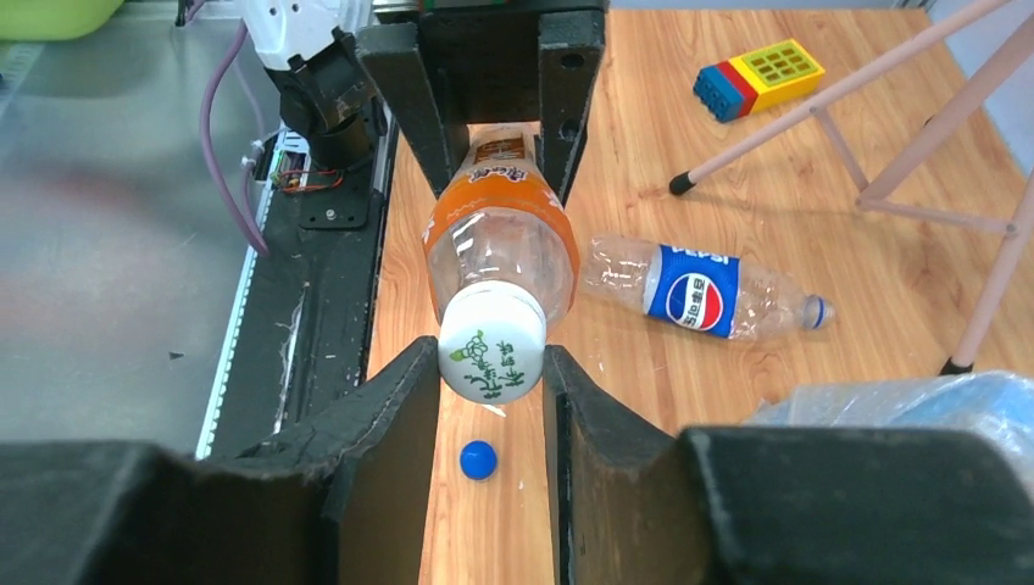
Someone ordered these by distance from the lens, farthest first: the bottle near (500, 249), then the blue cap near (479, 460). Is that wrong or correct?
Wrong
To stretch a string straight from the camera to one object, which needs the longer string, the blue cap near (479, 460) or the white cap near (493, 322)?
The blue cap
